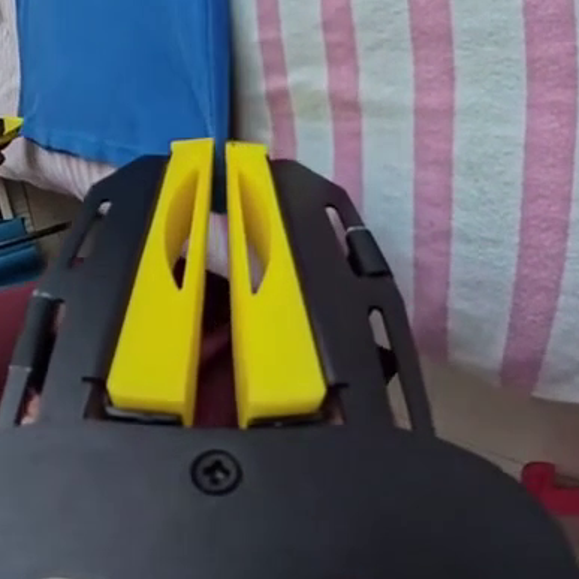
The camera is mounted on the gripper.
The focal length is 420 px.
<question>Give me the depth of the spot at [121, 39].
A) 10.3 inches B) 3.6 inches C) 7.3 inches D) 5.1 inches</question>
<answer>A</answer>
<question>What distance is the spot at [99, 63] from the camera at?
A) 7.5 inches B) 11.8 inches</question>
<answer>B</answer>
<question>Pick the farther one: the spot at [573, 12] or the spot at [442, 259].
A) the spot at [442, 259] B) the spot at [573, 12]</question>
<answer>A</answer>
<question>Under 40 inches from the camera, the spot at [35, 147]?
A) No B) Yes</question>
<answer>B</answer>
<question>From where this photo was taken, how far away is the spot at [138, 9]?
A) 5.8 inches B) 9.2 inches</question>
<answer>B</answer>
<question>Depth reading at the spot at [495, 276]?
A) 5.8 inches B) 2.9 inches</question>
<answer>A</answer>
